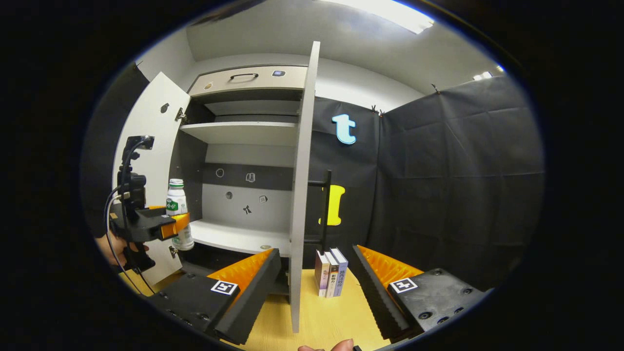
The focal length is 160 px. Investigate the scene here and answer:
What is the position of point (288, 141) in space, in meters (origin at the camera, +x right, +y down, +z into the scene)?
(-0.107, -0.188, 0.655)

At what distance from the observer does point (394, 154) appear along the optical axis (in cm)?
106.0

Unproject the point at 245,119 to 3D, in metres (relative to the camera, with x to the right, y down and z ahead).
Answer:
(-0.354, -0.357, 0.720)

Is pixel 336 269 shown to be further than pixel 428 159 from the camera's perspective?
No

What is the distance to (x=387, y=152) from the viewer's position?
1.14 meters

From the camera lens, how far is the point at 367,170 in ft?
3.92

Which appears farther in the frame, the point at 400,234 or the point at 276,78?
the point at 400,234

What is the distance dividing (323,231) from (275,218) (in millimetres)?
580

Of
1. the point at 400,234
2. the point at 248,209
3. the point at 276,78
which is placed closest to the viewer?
the point at 276,78

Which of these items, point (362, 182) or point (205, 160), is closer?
point (205, 160)

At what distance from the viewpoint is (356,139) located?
3.867 ft

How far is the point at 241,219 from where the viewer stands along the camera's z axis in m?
0.71

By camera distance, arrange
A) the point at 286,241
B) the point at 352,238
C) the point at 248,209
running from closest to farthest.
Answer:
the point at 286,241 < the point at 248,209 < the point at 352,238

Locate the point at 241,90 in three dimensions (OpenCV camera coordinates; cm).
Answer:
(-26.5, -37.4, 45.0)

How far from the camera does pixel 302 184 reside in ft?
0.65

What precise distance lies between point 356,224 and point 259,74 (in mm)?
1258

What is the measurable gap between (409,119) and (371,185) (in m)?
0.68

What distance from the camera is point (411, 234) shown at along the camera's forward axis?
81.0 cm

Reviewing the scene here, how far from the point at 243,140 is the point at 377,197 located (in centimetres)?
105.5

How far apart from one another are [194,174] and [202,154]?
0.13 meters

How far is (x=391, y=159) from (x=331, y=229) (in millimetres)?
763

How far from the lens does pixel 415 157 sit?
0.88 m

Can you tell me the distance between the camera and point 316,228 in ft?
3.54
